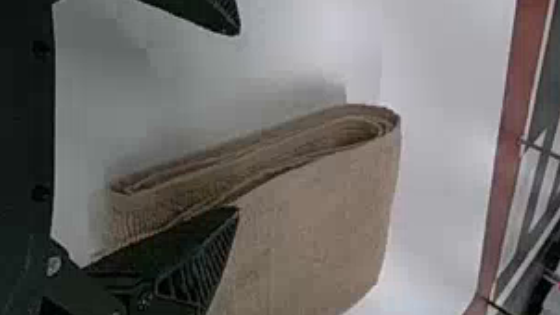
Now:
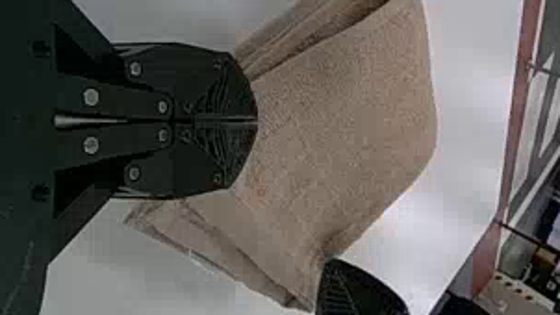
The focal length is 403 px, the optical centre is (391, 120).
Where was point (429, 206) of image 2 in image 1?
[405, 289]
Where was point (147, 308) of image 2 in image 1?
out of view
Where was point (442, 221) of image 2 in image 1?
[418, 304]
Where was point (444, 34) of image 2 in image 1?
[426, 135]
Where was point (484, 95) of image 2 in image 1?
[464, 185]
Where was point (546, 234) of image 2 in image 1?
out of view
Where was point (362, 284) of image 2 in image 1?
out of view
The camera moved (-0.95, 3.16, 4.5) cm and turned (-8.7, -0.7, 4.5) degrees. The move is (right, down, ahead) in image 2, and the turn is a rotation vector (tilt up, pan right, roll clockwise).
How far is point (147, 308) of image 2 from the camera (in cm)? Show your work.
Same point in image 1: out of view, so can't triangulate
Estimated depth ≈ 23.9 cm
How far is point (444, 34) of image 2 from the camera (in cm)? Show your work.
Same point in image 1: (426, 135)
Lens distortion: small
With the camera's turn undone = (426, 135) rotated by (8.7, 0.7, -4.5) degrees = (430, 71)
Disparity in y = 71 − 34 = 37 px
Pixels from centre = 71 − 120 = -49 px
Depth = (focal length × move down − pixels from centre × move ahead) / disparity = (403 × 3.16 − (-49) × 4.5) / 37 = (1273.48 − (-220.5)) / 37 = 1493.98 / 37 = 40.4 cm
